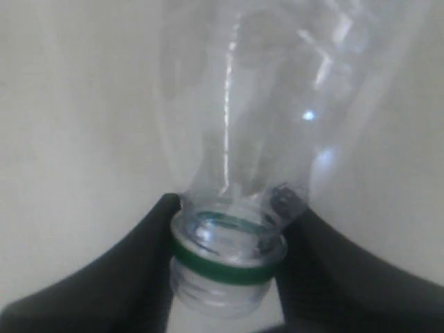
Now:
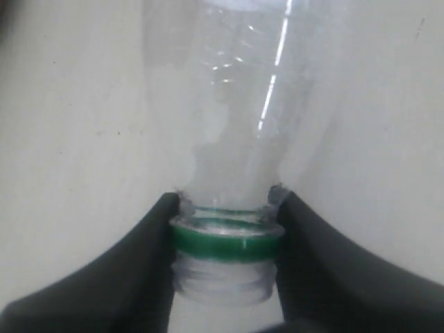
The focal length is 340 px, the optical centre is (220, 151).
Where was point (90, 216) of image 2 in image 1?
[13, 241]
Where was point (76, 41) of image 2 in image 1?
out of view
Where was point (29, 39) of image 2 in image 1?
out of view
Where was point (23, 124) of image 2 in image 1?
out of view
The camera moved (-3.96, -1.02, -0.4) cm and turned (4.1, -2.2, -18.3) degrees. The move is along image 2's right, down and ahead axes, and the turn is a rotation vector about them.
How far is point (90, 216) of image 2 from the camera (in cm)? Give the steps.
Same point in image 1: (13, 241)
Lens distortion: small
Without the rotation = (13, 241) rotated by (-4.1, 2.2, 18.3) degrees = (6, 197)
Parallax in x = 6 − 90 = -84 px
Pixels from centre = 6 − 220 = -214 px
Depth = (focal length × move right − pixels from centre × move ahead) / parallax = (340 × (-3.96) − (-214) × (-0.4)) / (-84) = (-1346.4 − 85.6) / (-84) = -1432 / (-84) = 17.0 cm
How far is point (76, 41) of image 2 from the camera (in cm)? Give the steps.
Same point in image 1: out of view, so can't triangulate
Estimated depth ≈ 18.6 cm
